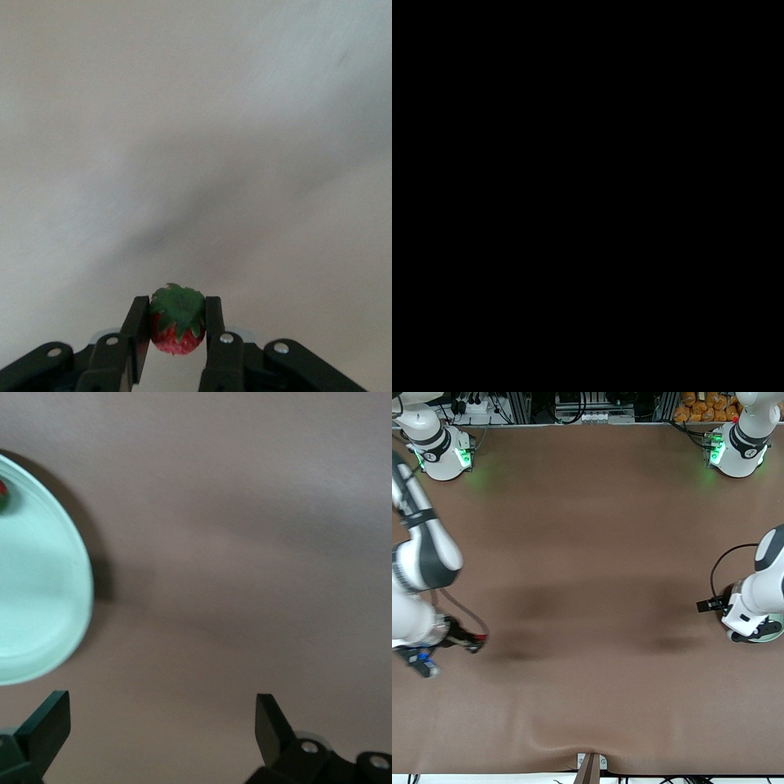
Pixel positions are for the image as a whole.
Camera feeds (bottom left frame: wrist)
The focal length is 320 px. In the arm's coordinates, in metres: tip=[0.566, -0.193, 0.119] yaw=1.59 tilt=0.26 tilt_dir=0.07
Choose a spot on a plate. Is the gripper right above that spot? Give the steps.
Plate: pixel (41, 629)
Going straight down, the gripper lands at: (169, 614)
Offset right in the image ≈ -0.113 m
Offset up in the image ≈ -0.010 m
Image right, in the arm's axes = (cos(yaw), sin(yaw)) = (cos(1.59), sin(1.59)) = (-0.019, 1.000)
Image up, in the arm's axes = (-sin(yaw), cos(yaw)) = (-1.000, -0.019)
Move = offset right × image right + offset up × image up = -0.113 × (-0.019, 1.000) + (-0.010) × (-1.000, -0.019) = (0.012, -0.113) m
Goal = tip + move = (0.566, -0.193) + (0.012, -0.113) = (0.578, -0.306) m
Length of the move = √(0.012² + (-0.113)²) = 0.114 m
Lined up (within 0.02 m)? 0.114 ≥ 0.02, so no
